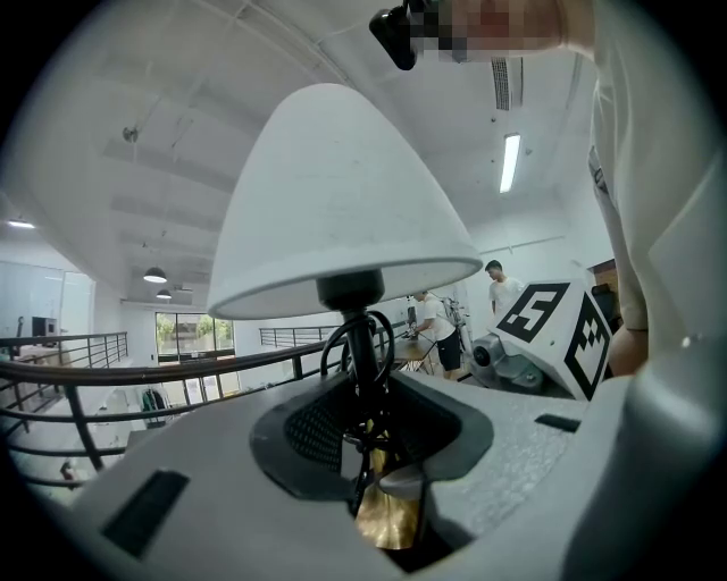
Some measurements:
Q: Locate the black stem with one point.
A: x=364, y=342
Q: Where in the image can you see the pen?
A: not in the image
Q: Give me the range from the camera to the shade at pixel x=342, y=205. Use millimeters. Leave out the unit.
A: 66
